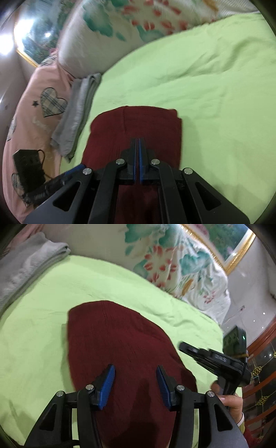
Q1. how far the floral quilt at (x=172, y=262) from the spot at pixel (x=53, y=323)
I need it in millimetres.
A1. 549 millimetres.

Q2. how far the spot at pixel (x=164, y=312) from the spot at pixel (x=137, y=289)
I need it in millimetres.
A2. 148 millimetres.

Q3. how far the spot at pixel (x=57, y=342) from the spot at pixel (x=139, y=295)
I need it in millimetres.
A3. 328 millimetres.

